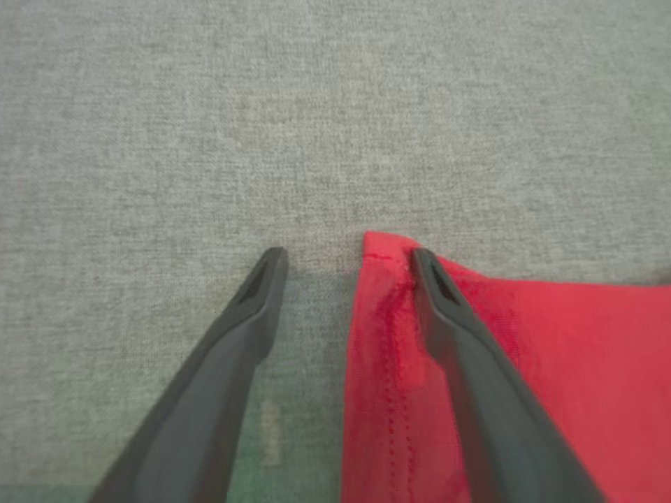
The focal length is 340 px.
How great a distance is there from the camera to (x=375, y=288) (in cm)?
9.4

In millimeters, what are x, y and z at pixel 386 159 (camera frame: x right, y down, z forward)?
(16, -28, 102)

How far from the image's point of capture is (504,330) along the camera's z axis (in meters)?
0.095

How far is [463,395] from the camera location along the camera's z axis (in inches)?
2.69

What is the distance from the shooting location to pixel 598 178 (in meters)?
0.108

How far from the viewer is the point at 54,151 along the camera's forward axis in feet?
0.313

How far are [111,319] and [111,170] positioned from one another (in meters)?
0.042

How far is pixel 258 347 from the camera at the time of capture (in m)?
0.080

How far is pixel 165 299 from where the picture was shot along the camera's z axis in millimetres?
90

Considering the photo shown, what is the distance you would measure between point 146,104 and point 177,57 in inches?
0.74

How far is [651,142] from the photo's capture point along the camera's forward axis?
113 mm

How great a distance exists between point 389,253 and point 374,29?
0.257 feet

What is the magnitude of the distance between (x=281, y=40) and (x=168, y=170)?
0.056 meters

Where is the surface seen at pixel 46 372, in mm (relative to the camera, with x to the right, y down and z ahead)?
(-73, 31, 85)

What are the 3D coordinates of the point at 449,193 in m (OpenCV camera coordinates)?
(0.034, -0.017, 0.102)

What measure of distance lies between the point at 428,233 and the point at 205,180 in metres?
0.066

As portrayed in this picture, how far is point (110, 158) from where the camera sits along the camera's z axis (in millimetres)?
96

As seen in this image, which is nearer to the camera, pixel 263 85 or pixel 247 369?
pixel 247 369

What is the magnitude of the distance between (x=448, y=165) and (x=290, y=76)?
5.7cm

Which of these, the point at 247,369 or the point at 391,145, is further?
the point at 391,145

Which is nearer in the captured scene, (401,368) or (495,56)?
(401,368)
